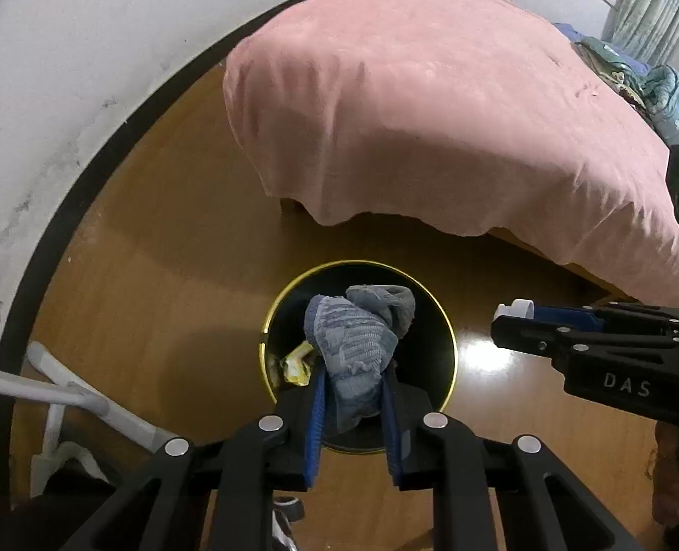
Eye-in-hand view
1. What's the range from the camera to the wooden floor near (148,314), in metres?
0.547 m.
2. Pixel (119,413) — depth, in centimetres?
43.3 cm.
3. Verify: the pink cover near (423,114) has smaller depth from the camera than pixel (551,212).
Yes.
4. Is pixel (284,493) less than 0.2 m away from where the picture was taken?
No.
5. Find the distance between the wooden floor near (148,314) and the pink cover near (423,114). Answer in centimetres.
60.8 cm.
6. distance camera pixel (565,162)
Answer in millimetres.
309 mm.
